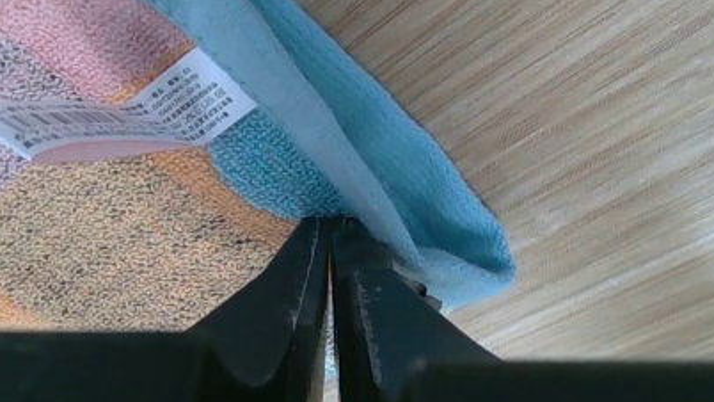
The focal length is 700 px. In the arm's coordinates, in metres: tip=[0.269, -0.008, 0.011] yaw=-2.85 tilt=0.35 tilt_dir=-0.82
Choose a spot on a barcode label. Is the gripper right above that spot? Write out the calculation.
Barcode label: at (190, 104)
Going straight down, the gripper lands at: (328, 236)
Gap right in the image ≈ -0.026 m
Gap up in the image ≈ 0.032 m
Image right, in the arm's axes = (cos(yaw), sin(yaw)) = (cos(-2.85), sin(-2.85)) = (-0.958, -0.287)
Image up, in the arm's axes = (-sin(yaw), cos(yaw)) = (0.287, -0.958)
Move = gap right × image right + gap up × image up = -0.026 × (-0.958, -0.287) + 0.032 × (0.287, -0.958) = (0.034, -0.023) m
New position = tip + move = (0.269, -0.008) + (0.034, -0.023) = (0.303, -0.031) m
Length of the move = √(0.034² + (-0.023)²) = 0.041 m
Lined up (within 0.02 m)? 0.041 ≥ 0.02, so no
